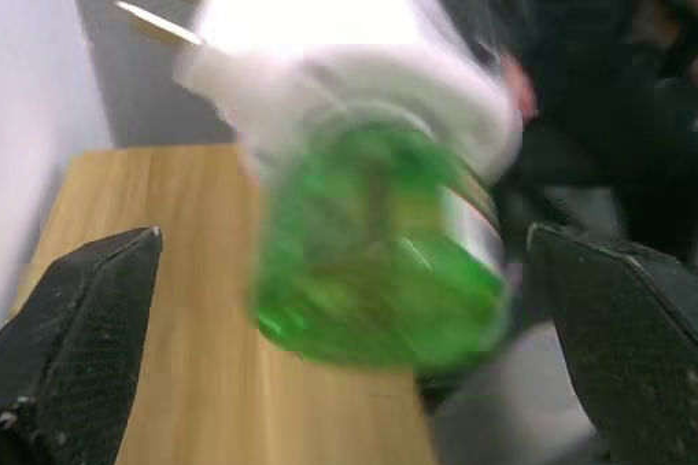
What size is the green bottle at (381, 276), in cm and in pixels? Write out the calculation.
Real size ~ 4.1 cm
Opposite edges: (376, 367), (390, 124)
Size in the image = sqrt((390 - 376)**2 + (367 - 124)**2) = 243 px
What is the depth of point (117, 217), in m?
0.496
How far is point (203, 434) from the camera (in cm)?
34.7
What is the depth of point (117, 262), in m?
0.082
